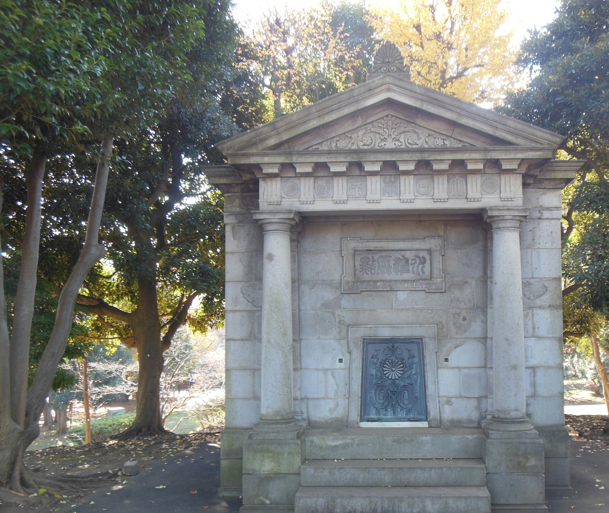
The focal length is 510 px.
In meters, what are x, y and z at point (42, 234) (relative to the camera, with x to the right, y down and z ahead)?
(-5.77, -0.49, 11.30)

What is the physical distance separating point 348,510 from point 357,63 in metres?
18.1

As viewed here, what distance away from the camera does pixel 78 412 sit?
32.2 meters

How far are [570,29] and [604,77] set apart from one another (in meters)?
1.93

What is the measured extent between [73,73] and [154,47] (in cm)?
255

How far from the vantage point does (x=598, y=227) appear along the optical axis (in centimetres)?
1139

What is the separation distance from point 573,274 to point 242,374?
7.38 metres

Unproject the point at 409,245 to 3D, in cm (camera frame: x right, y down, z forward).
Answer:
(170, -18, 834)

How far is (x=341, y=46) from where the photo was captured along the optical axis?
68.7ft

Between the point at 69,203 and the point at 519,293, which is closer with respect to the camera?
the point at 519,293

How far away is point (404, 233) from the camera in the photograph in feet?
27.6

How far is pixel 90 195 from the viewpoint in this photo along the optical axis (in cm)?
1127

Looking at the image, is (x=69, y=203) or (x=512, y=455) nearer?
(x=512, y=455)

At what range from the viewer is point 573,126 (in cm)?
1237

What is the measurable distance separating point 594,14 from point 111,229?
12661 mm

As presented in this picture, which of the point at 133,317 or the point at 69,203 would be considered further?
the point at 133,317

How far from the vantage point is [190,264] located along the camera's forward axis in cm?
1272

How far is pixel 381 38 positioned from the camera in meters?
19.0

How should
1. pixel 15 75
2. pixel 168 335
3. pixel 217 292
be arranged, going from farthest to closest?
pixel 168 335, pixel 217 292, pixel 15 75

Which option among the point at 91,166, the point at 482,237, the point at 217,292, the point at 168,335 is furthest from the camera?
the point at 168,335

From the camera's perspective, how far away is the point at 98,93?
692cm

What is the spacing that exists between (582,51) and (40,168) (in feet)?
38.0

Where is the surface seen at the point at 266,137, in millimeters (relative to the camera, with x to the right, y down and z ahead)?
(-556, -1747, 7512)
